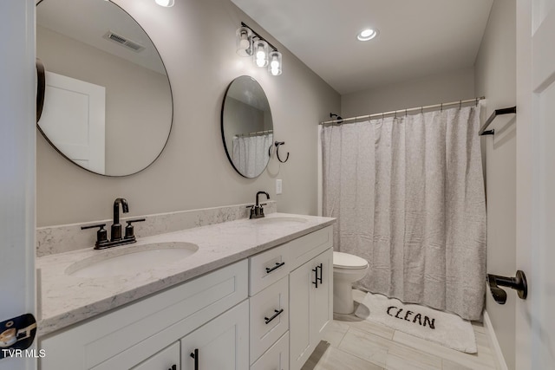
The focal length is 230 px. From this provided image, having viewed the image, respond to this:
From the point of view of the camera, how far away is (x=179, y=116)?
4.25 ft

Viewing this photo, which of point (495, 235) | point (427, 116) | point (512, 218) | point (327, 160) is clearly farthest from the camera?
point (327, 160)

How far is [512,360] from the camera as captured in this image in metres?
1.25

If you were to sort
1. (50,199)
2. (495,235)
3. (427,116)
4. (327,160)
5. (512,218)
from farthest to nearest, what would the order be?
(327,160) → (427,116) → (495,235) → (512,218) → (50,199)

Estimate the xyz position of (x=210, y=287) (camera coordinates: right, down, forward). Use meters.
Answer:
(-0.23, 0.35, 0.79)

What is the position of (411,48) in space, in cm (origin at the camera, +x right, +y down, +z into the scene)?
(127, -129, 219)

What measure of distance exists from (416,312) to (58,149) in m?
2.74

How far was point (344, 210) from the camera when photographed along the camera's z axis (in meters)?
2.56

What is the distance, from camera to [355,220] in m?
2.50

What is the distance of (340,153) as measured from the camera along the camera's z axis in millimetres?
2607

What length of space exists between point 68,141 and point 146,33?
66 cm

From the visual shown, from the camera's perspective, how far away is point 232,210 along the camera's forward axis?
62.8 inches

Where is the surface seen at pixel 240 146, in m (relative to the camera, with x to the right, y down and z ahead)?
(-0.27, -0.29, 1.69)

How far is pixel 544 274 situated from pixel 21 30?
1.00m

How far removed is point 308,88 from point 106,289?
2.48 metres

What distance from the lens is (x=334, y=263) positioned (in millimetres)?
2004

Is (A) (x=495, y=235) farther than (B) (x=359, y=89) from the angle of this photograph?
No

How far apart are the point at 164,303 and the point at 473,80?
3384 mm

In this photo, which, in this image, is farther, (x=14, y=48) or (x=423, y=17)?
(x=423, y=17)

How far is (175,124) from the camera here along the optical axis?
1.28 metres

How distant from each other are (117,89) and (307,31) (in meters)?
1.56

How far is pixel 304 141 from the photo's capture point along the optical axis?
2.48m

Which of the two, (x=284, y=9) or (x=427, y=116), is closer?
(x=284, y=9)
